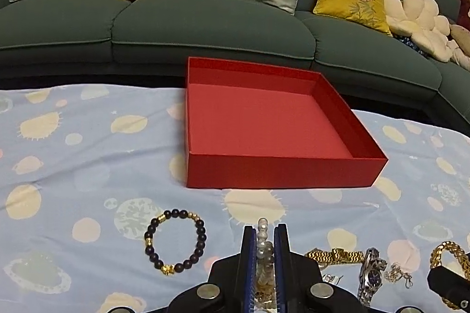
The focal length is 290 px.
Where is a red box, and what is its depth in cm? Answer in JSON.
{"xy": [262, 126], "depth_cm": 41.5}
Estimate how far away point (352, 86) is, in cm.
107.7
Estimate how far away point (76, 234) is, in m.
0.217
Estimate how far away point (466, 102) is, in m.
1.026
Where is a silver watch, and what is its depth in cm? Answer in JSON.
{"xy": [373, 266], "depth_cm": 26.4}
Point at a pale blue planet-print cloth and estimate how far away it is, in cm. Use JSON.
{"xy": [25, 216], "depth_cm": 20.6}
